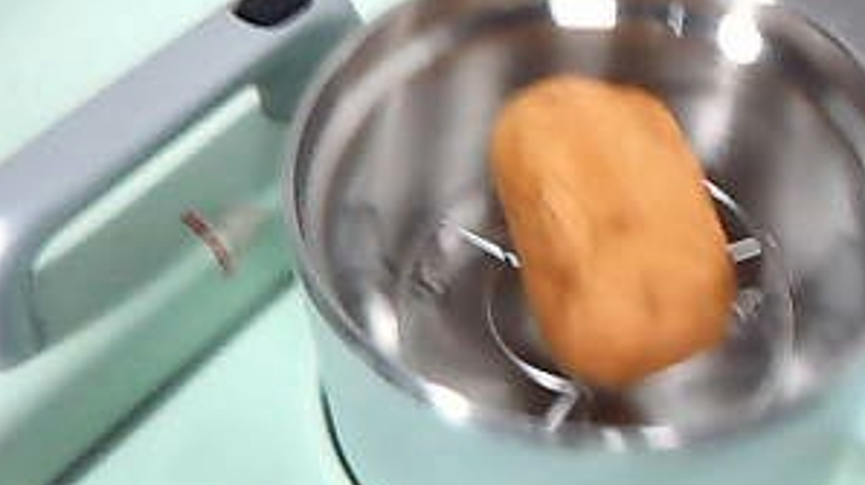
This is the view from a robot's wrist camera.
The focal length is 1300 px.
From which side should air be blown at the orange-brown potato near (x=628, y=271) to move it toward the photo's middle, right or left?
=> right
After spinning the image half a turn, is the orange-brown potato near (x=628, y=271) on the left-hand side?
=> yes
